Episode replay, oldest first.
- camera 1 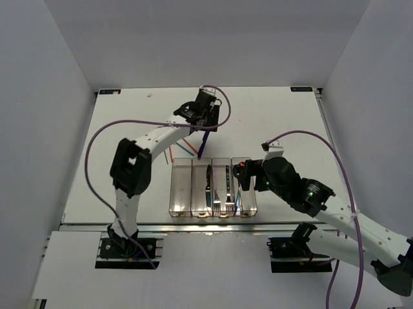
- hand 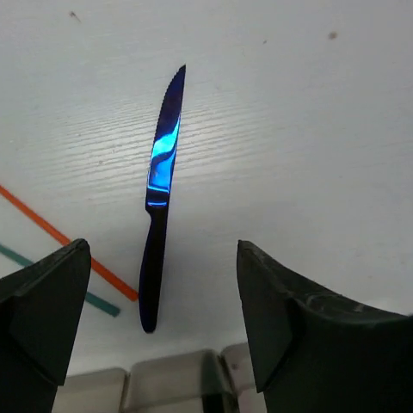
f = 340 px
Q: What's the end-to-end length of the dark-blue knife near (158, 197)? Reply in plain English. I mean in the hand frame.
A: 0.203 m.
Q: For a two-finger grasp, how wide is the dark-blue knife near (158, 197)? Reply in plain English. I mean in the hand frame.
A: It's about 0.019 m across.
